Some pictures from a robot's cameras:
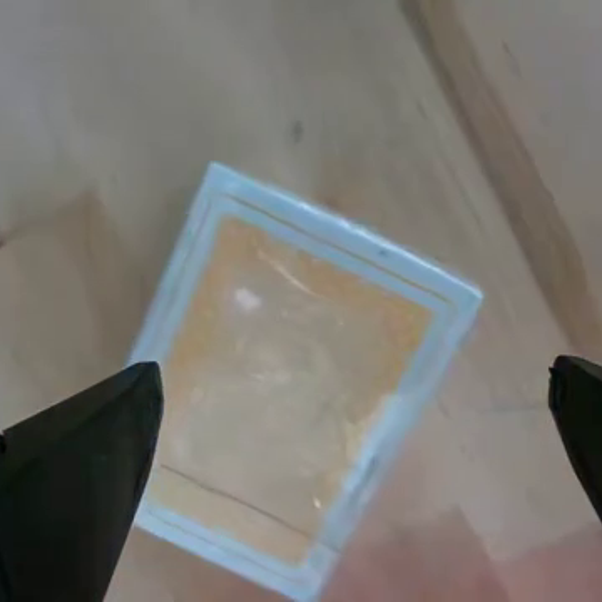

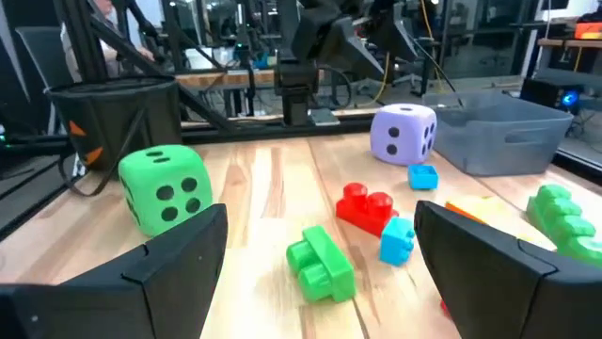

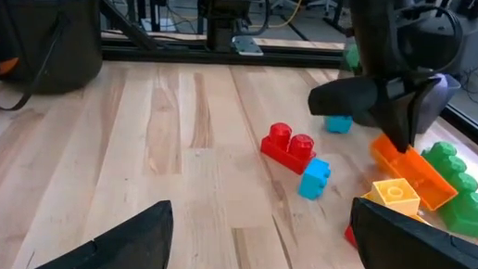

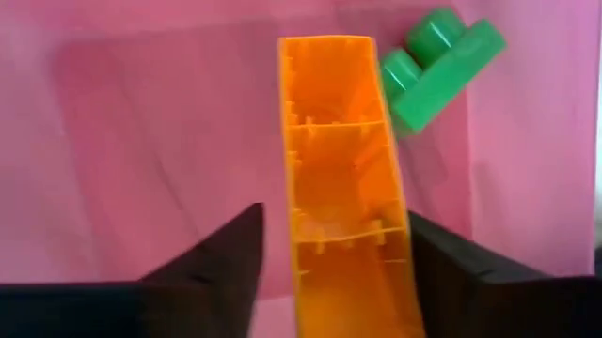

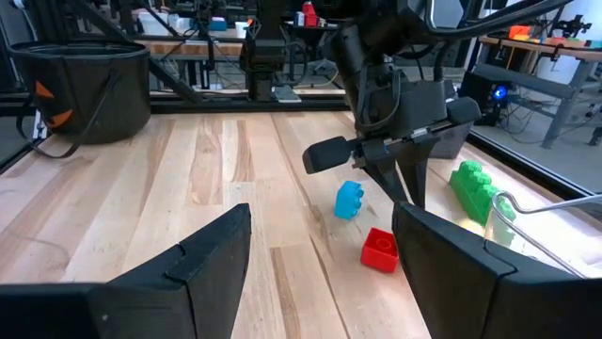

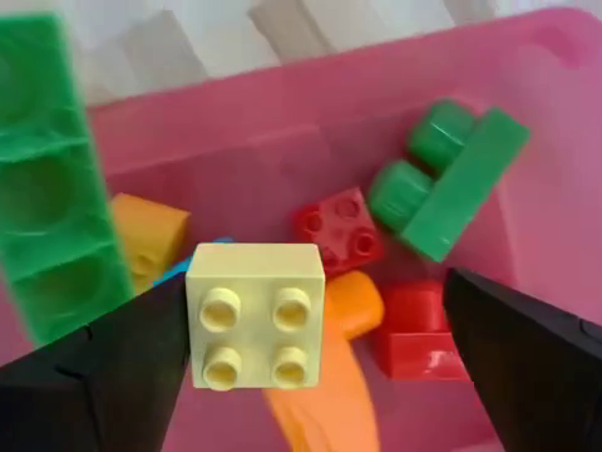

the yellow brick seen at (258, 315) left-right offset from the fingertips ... 2 centimeters to the left
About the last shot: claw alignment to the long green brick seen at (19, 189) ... 9 centimeters to the left, 2 centimeters up
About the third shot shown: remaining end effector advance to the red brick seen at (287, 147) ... 26 centimeters
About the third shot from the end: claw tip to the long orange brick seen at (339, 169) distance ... 2 centimeters
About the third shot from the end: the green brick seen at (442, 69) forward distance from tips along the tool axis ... 6 centimeters
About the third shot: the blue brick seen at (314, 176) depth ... 31 centimeters
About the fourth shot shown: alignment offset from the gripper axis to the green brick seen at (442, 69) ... 6 centimeters to the right, 5 centimeters up
